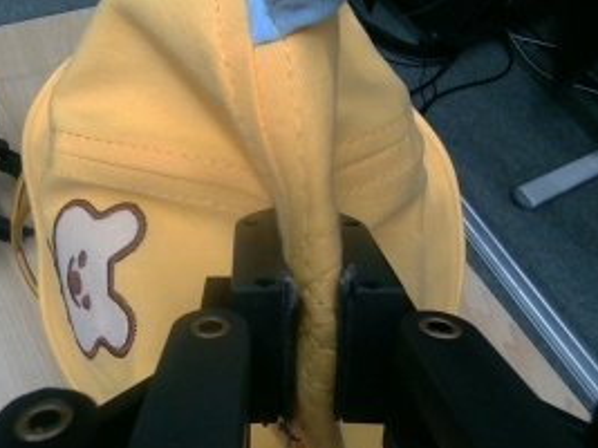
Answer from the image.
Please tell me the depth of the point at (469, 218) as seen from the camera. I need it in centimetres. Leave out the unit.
136.8
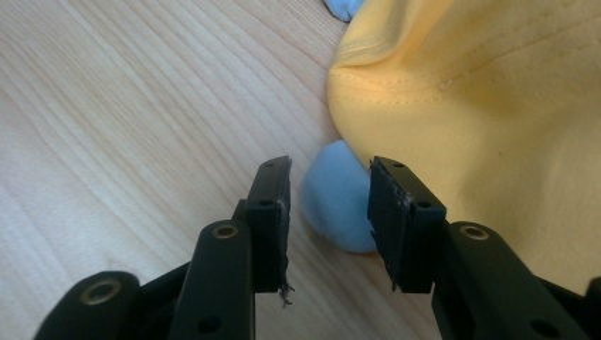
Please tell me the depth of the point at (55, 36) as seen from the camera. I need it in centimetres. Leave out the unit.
13.8
